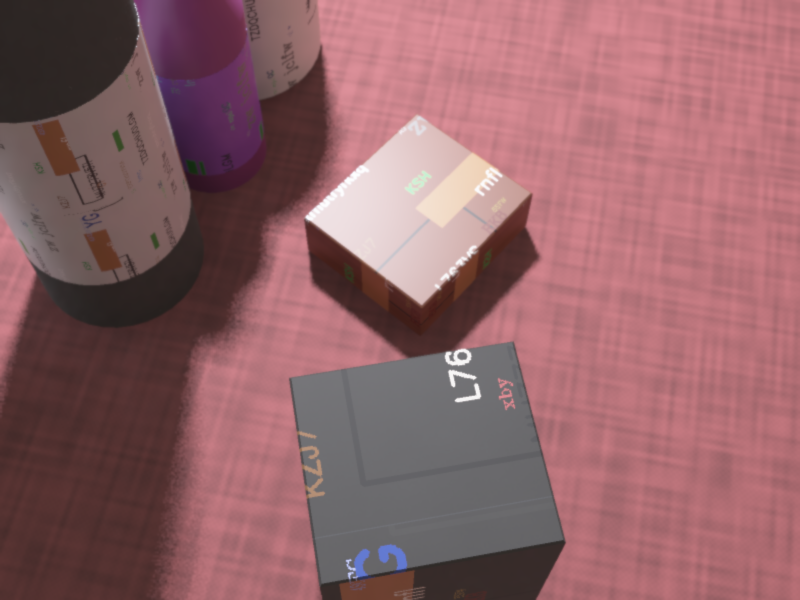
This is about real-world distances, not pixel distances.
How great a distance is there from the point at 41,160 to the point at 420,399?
159 mm

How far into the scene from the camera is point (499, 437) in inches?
12.92

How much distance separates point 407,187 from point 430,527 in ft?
0.695

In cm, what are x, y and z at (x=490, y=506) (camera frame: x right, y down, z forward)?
(2.7, 6.1, 31.8)

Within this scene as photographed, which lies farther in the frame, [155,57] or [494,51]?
[494,51]

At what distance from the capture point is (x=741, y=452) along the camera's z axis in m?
0.462

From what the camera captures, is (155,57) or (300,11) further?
(300,11)

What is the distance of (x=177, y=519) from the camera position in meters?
0.446

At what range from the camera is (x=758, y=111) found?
0.549m

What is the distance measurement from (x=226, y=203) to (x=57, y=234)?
11.6 centimetres

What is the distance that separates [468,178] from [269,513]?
0.174 meters

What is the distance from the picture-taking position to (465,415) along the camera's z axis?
331mm

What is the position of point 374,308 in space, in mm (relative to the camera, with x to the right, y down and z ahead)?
(-12, 4, 493)

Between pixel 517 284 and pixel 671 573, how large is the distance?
0.477 feet

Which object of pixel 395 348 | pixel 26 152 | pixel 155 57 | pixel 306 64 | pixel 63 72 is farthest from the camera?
pixel 306 64

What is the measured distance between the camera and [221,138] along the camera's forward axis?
1.600ft

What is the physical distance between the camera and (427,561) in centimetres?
31.0

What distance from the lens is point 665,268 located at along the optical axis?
505 mm

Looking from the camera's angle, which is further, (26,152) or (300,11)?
(300,11)

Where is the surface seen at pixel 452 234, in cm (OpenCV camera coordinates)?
(2.3, -2.9, 47.9)

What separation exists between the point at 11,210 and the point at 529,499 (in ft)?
0.751

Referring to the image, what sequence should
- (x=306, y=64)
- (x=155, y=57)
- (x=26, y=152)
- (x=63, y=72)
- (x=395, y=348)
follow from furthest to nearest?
(x=306, y=64), (x=395, y=348), (x=155, y=57), (x=26, y=152), (x=63, y=72)

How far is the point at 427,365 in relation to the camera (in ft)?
1.113
